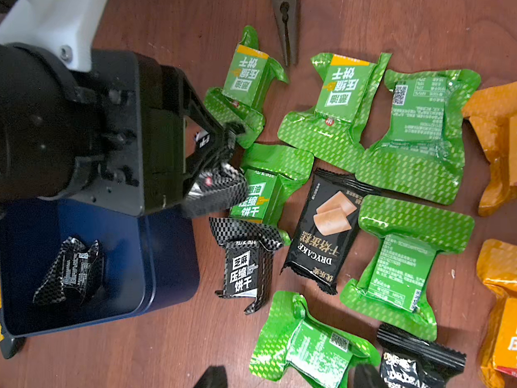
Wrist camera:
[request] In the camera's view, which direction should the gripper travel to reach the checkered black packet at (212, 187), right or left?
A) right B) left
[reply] B
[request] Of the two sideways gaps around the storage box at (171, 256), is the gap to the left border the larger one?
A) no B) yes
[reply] A
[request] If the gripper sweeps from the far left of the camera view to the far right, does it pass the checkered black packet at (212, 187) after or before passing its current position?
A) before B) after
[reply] A
